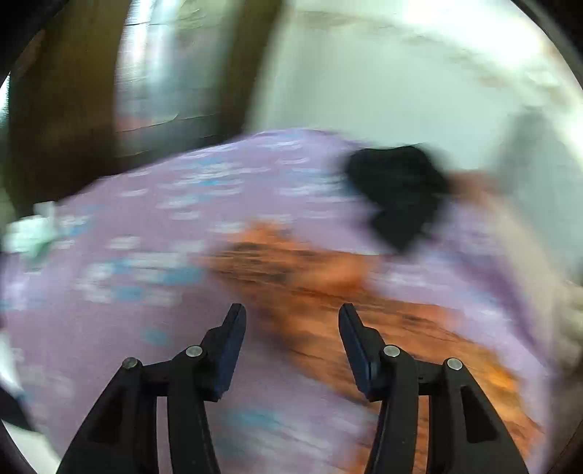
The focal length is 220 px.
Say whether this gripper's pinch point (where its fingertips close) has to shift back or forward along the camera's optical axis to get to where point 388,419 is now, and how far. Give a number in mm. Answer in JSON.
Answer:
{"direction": "back", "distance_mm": 86}

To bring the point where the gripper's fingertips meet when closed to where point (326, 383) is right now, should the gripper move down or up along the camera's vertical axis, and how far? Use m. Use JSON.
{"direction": "down", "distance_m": 0.090}

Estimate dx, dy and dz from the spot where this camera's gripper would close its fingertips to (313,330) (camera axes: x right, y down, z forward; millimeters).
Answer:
(23, 45, 82)

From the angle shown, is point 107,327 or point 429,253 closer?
point 107,327

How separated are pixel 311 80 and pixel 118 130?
0.74 m

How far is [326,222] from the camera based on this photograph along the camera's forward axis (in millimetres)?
359

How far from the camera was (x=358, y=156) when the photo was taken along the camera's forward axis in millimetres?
383

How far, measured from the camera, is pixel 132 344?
0.15 m

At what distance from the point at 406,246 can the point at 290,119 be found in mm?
782

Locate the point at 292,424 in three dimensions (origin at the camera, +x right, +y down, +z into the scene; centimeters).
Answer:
(0.2, 14.6, 14.7)

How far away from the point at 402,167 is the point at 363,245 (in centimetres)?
28.7

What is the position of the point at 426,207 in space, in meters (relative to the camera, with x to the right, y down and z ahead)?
(0.293, -0.092, 0.411)

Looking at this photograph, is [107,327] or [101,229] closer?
[107,327]

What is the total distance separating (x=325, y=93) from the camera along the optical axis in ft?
2.36

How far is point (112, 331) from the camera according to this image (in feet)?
0.49

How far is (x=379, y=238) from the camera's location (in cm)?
35.9

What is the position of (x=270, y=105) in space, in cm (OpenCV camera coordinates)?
(-8.9, -64.4, 85.2)

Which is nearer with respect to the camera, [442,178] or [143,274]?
[143,274]

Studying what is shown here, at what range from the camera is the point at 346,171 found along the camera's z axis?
0.40m

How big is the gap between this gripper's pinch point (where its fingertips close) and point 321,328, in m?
0.10

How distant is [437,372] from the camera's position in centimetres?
6.3

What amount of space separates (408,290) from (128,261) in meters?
0.38

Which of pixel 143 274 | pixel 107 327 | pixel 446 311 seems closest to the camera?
pixel 107 327

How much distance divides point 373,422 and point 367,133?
846 mm

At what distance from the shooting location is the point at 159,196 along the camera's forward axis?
29.3 centimetres

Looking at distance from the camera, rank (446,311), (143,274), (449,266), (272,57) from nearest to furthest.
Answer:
(143,274)
(446,311)
(449,266)
(272,57)
